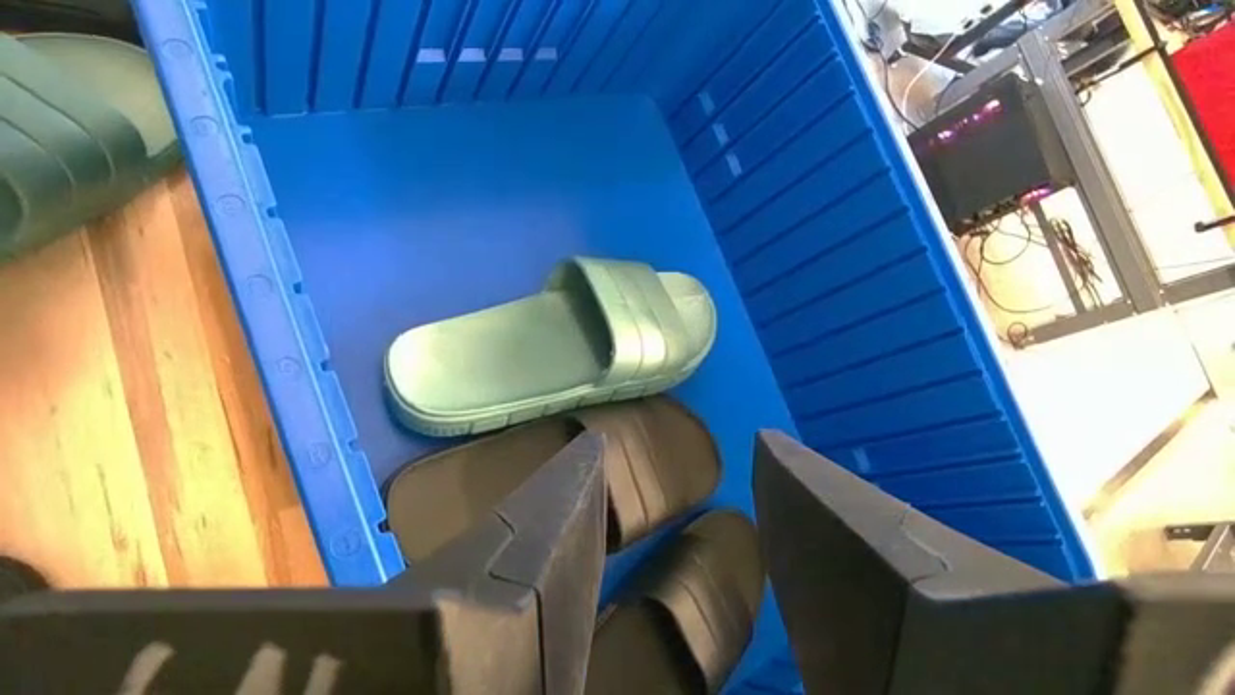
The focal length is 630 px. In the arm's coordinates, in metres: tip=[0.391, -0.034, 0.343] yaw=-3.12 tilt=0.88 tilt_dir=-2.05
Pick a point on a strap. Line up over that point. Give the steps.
Strap: pixel (649, 336)
Where the gripper would land: (362, 559)
Error right in the picture ≈ 0.151 m
Error up in the picture ≈ 0.149 m
Picture right, in the arm's axes = (cos(yaw), sin(yaw)) = (cos(-3.12), sin(-3.12)) = (-1.000, -0.022)
Picture up, in the arm's axes = (-sin(yaw), cos(yaw)) = (0.022, -1.000)
Move = error right · picture right + error up · picture up = 0.151 · (-1.000, -0.022) + 0.149 · (0.022, -1.000) = (-0.148, -0.152) m
Goal = tip + move = (0.391, -0.034) + (-0.148, -0.152) = (0.243, -0.186) m
Distance to move = √((-0.148)² + (-0.152)²) = 0.212 m
Lined up before the move (within 0.02 m)? 0.212 ≥ 0.02, so no
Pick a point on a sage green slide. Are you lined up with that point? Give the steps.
Sage green slide: pixel (599, 340)
Where the gripper would land: (362, 559)
Error right in the picture ≈ 0.131 m
Error up in the picture ≈ 0.155 m
Picture right, in the arm's axes = (cos(yaw), sin(yaw)) = (cos(-3.12), sin(-3.12)) = (-1.000, -0.022)
Picture up, in the arm's axes = (-sin(yaw), cos(yaw)) = (0.022, -1.000)
Move = error right · picture right + error up · picture up = 0.131 · (-1.000, -0.022) + 0.155 · (0.022, -1.000) = (-0.128, -0.158) m
Goal = tip + move = (0.391, -0.034) + (-0.128, -0.158) = (0.263, -0.192) m
Distance to move = √((-0.128)² + (-0.158)²) = 0.203 m
Lined up (within 0.02 m)? 0.203 ≥ 0.02, so no
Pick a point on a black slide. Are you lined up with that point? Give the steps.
Black slide: pixel (670, 639)
Where the gripper would land: (362, 559)
Error right in the picture ≈ 0.209 m
Error up in the picture ≈ -0.049 m
Picture right, in the arm's axes = (cos(yaw), sin(yaw)) = (cos(-3.12), sin(-3.12)) = (-1.000, -0.022)
Picture up, in the arm's axes = (-sin(yaw), cos(yaw)) = (0.022, -1.000)
Move = error right · picture right + error up · picture up = 0.209 · (-1.000, -0.022) + (-0.049) · (0.022, -1.000) = (-0.210, 0.044) m
Goal = tip + move = (0.391, -0.034) + (-0.210, 0.044) = (0.181, 0.010) m
Distance to move = √((-0.210)² + 0.044²) = 0.215 m
Lined up (within 0.02 m)? 0.215 ≥ 0.02, so no
